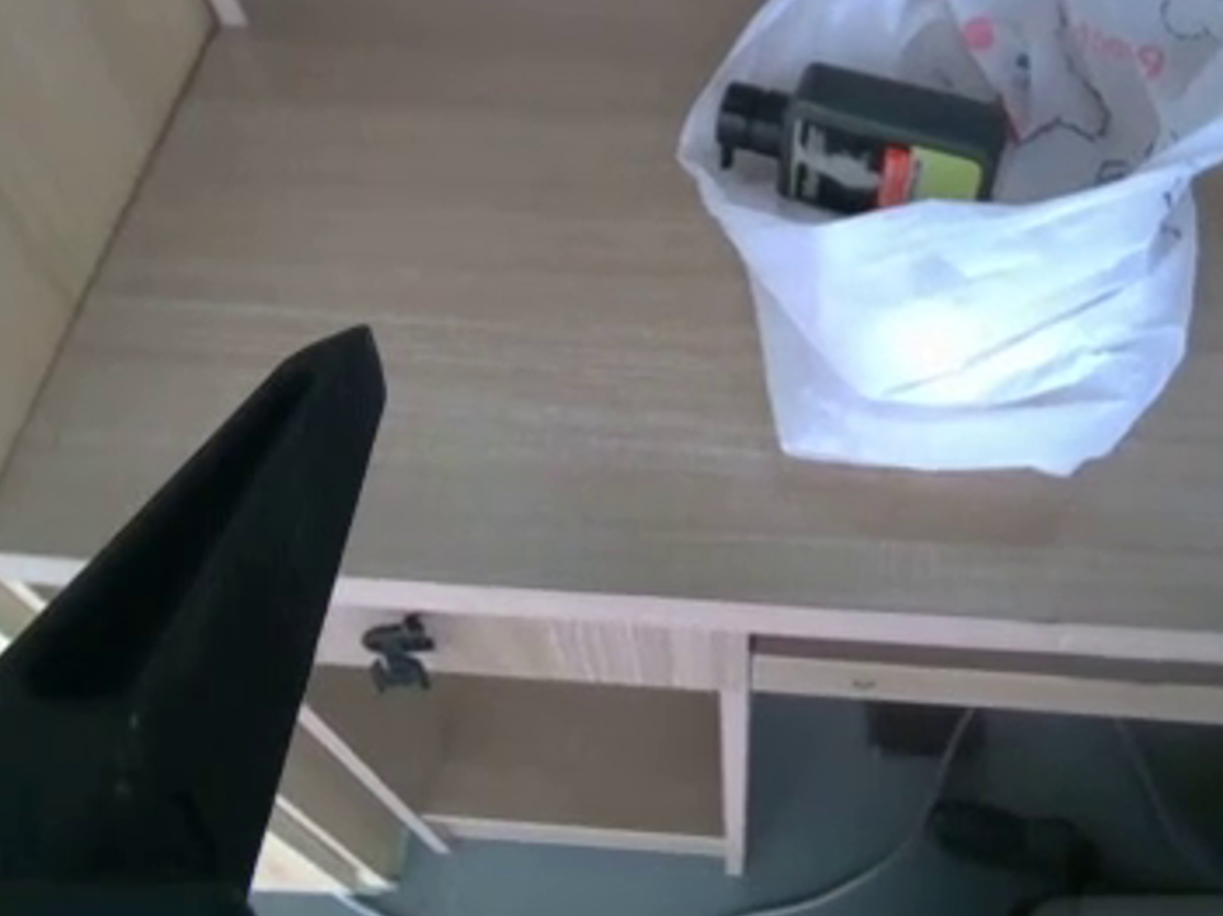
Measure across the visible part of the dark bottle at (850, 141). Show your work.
Actual size ≈ 12.6 cm
Edges: (719, 112), (994, 174)
Size in the image = √((994 - 719)² + (174 - 112)²) = 282 px
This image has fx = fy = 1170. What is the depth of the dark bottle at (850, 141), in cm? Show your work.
Distance from the camera = focal length × actual size / size in the image = 1170 × 12.6 / 282 = 52.3 cm
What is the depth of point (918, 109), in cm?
50.0
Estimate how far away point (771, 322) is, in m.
0.47
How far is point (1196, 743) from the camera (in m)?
1.09
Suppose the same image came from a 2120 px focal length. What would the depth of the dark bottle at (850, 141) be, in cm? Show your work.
Distance from the camera = focal length × actual size / size in the image = 2120 × 12.6 / 282 = 94.7 cm
